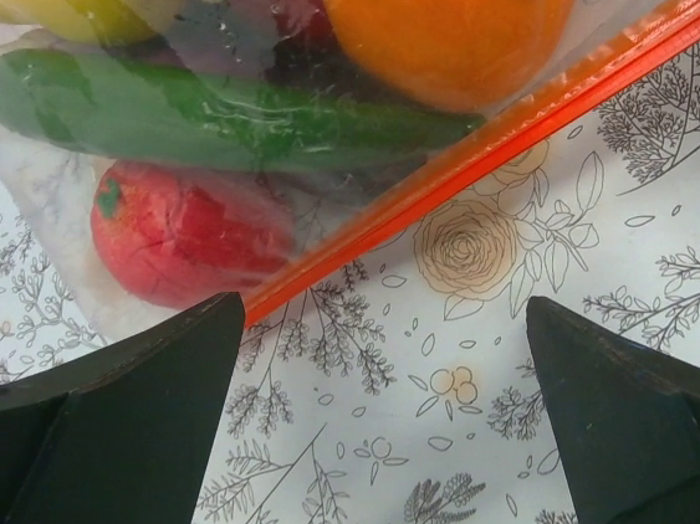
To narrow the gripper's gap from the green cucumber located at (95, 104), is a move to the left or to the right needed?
left
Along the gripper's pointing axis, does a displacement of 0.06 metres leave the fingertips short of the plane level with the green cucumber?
no
